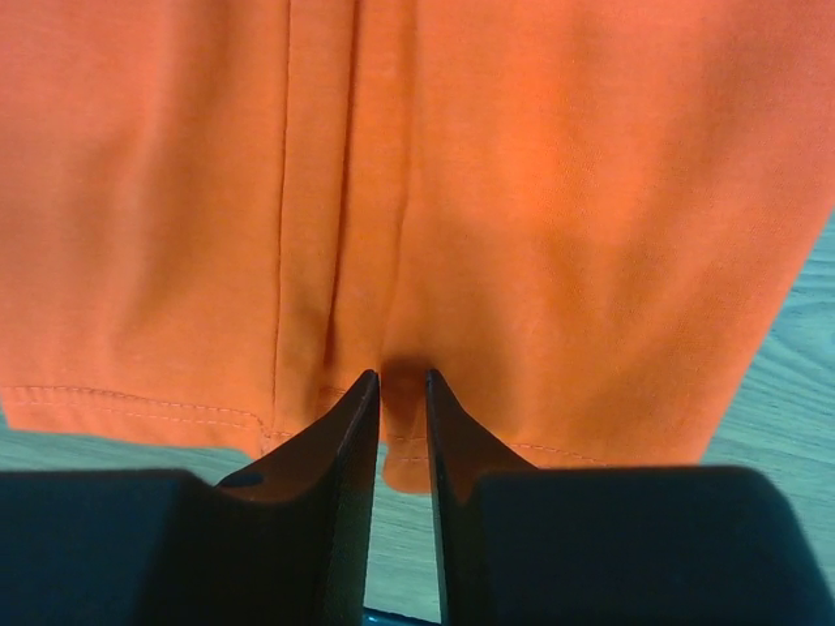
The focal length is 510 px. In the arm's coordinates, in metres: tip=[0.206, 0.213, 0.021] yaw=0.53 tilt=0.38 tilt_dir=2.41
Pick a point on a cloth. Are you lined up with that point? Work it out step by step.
Cloth: pixel (557, 202)
Going straight down, the gripper lands at: (401, 377)
Offset right in the image: about 0.039 m
Offset up in the image: about 0.054 m
Image right, in the arm's axes = (cos(yaw), sin(yaw)) = (cos(0.53), sin(0.53)) = (0.863, 0.506)
Image up, in the arm's axes = (-sin(yaw), cos(yaw)) = (-0.506, 0.863)
Move = offset right * image right + offset up * image up = 0.039 * (0.863, 0.506) + 0.054 * (-0.506, 0.863) = (0.006, 0.066) m
Target = tip + move = (0.206, 0.213) + (0.006, 0.066) = (0.212, 0.279) m
Length of the move = sqrt(0.006^2 + 0.066^2) = 0.066 m
Lined up (within 0.02 m)? 0.066 >= 0.02, so no
